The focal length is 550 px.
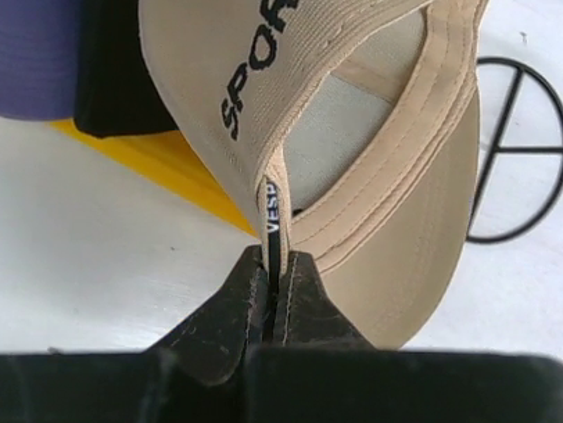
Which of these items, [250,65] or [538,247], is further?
[538,247]

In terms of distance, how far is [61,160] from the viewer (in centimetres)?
35.2

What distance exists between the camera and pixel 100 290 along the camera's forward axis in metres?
0.368

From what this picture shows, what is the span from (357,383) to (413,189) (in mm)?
228

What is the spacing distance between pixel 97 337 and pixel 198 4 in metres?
0.286

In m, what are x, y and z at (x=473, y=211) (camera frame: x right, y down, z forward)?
(0.152, 0.000, 0.424)

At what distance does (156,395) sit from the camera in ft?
0.132

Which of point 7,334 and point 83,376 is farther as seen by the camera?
point 7,334

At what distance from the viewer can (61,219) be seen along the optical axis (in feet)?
1.169

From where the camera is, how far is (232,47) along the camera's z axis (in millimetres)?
130

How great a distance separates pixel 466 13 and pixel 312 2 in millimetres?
153

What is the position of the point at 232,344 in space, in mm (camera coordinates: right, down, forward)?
(-7, 20, 84)

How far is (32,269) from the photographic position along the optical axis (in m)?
0.357

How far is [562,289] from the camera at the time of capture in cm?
44.9

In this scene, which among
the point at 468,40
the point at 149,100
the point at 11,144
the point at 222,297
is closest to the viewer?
the point at 222,297

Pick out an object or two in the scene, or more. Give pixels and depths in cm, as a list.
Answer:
- beige cap [287, 31]: 11.6 cm
- yellow tray [168, 168]: 30.6 cm

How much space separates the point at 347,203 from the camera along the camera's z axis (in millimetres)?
238

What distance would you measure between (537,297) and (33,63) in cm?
40.4
